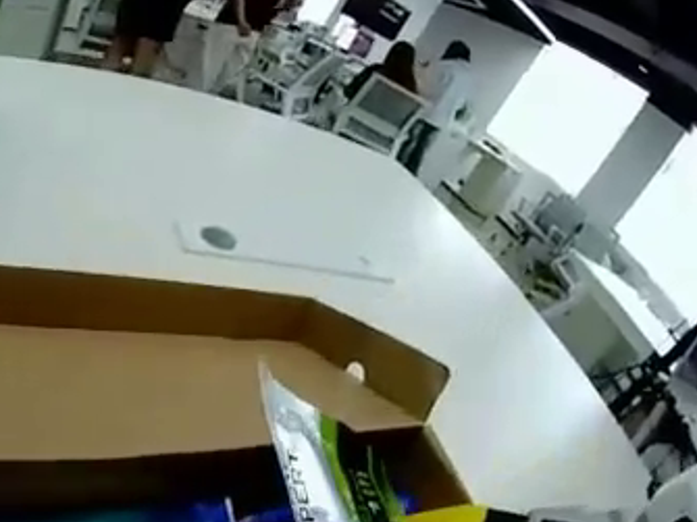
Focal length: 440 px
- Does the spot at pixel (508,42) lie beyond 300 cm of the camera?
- Yes
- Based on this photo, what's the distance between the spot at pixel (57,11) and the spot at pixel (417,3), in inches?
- Approximately 205.8 in
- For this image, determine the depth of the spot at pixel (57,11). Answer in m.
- Approximately 2.052 m
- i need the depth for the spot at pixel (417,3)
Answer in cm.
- Approximately 581.6 cm
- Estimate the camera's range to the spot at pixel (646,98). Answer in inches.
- Approximately 164.8 in
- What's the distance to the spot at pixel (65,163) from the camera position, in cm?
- Approximately 44.0 cm
